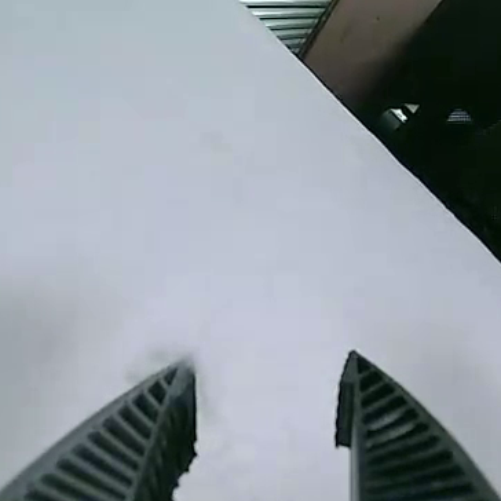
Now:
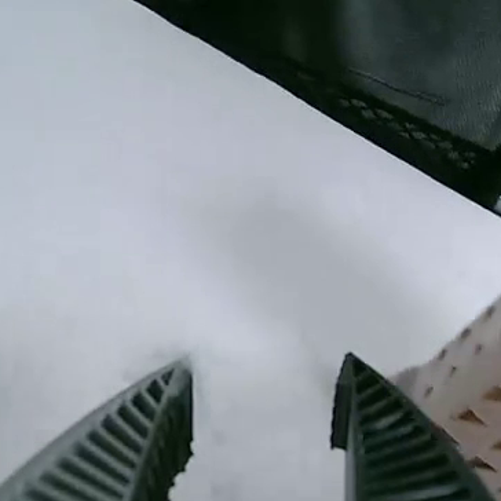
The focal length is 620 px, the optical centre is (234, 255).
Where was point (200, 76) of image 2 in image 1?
[413, 211]
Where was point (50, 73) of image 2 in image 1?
[289, 174]
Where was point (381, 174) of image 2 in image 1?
out of view
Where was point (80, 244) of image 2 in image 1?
[285, 339]
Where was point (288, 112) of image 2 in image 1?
[487, 269]
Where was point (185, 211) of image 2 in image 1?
[378, 337]
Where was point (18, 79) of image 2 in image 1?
[264, 172]
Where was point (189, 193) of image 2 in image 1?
[385, 321]
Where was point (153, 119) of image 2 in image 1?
[366, 240]
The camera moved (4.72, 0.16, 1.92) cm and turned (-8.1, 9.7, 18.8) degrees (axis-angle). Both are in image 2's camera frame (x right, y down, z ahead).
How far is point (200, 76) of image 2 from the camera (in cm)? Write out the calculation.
In image 1: (413, 211)
Lens distortion: small
Corrected for the turn = (413, 211) rotated by (8.1, -9.7, -18.8) degrees = (271, 87)
Disparity in x = 271 − 200 = 71 px
Pixels from centre = 271 − 234 = 37 px
Depth = (focal length × move right − pixels from centre × move ahead) / disparity = (620 × 4.72 − 37 × 1.92) / 71 = (2926.4 − 71.04) / 71 = 2855.36 / 71 = 40.2 cm
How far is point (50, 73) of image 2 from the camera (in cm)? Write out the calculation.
In image 1: (289, 174)
Lens distortion: small
Corrected for the turn = (289, 174) rotated by (8.1, -9.7, -18.8) degrees = (141, 87)
Disparity in x = 141 − 50 = 91 px
Pixels from centre = 141 − 234 = -93 px
Depth = (focal length × move right − pixels from centre × move ahead) / disparity = (620 × 4.72 − (-93) × 1.92) / 91 = (2926.4 − (-178.56)) / 91 = 3104.96 / 91 = 34.1 cm
